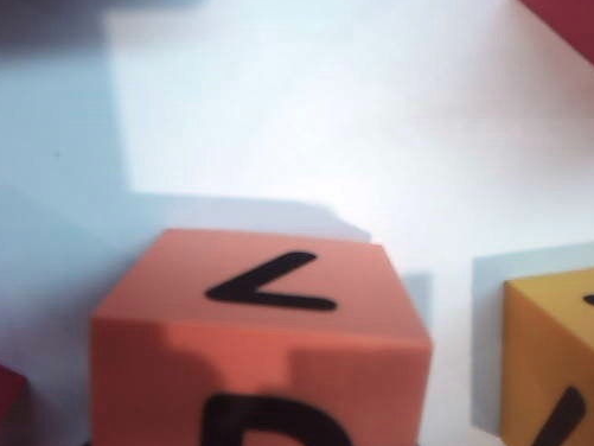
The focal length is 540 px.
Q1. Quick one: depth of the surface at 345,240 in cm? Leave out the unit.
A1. 12.4

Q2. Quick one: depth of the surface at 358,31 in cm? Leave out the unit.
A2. 11.6

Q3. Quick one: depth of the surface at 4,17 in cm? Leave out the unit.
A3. 10.6

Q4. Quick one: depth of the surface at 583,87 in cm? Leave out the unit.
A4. 12.6

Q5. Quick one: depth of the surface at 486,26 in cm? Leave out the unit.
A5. 11.9

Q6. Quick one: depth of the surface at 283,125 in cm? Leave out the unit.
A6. 12.0

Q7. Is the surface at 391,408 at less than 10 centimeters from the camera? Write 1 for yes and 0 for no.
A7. 1

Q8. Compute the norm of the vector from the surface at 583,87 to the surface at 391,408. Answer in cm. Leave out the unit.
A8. 9.4

